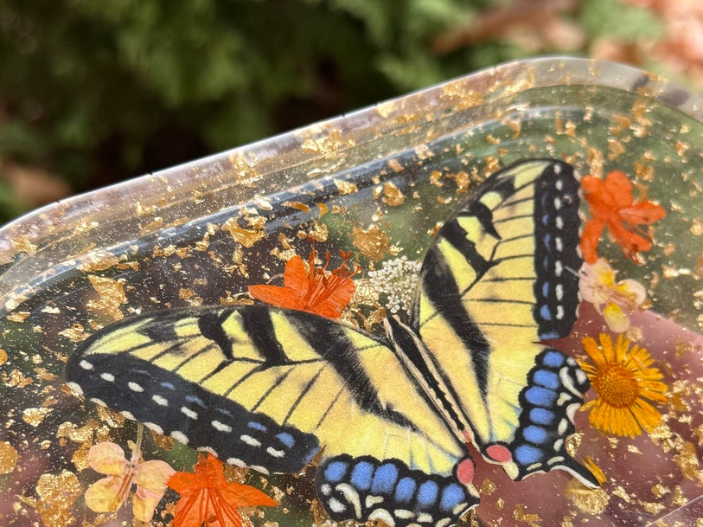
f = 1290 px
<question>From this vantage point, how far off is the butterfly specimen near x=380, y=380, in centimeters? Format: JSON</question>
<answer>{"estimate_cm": 23.1}</answer>
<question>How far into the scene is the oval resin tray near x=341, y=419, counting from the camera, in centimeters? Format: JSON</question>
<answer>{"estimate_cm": 22.9}</answer>
